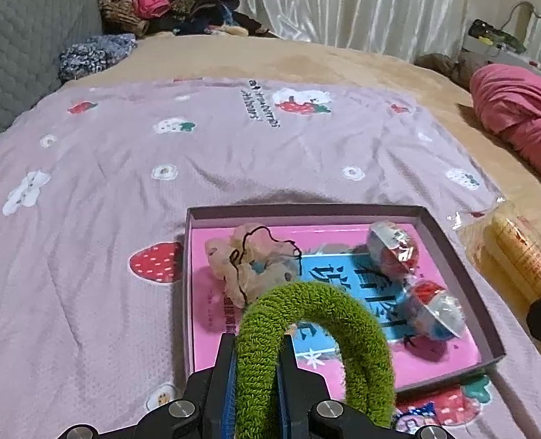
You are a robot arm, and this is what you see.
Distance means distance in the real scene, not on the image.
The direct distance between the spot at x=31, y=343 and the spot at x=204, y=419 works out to 26.7 centimeters.
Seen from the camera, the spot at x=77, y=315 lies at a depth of 26.9 centimeters.
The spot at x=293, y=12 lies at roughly 204.4 centimeters from the camera.
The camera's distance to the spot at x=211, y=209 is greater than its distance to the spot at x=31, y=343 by 13.3 centimeters.
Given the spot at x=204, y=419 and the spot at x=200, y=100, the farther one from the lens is the spot at x=200, y=100.
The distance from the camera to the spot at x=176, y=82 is 73.2 centimeters.
